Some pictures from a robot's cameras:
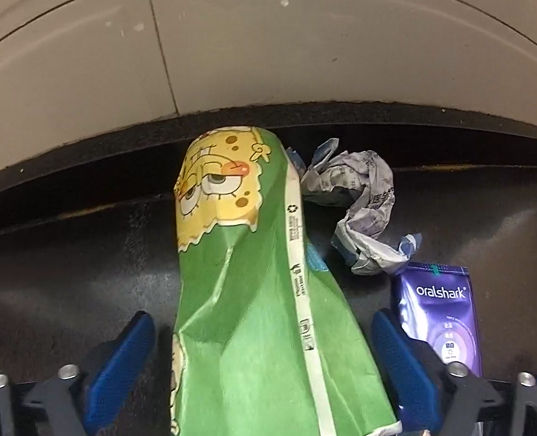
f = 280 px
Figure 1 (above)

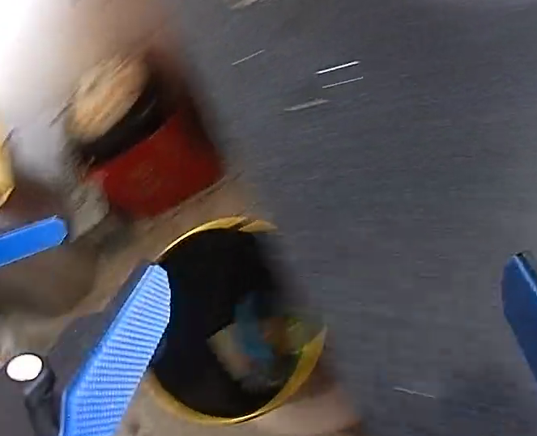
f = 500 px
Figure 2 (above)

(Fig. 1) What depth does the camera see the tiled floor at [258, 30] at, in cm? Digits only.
10
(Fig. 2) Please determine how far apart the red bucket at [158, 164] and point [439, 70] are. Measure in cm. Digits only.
91
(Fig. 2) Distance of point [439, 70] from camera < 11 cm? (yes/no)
no
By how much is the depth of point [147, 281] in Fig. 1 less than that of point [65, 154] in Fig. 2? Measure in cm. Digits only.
120
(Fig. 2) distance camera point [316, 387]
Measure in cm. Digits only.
58
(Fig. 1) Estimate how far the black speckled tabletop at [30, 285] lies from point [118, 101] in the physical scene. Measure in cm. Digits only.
12
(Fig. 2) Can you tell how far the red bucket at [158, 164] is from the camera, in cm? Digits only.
112
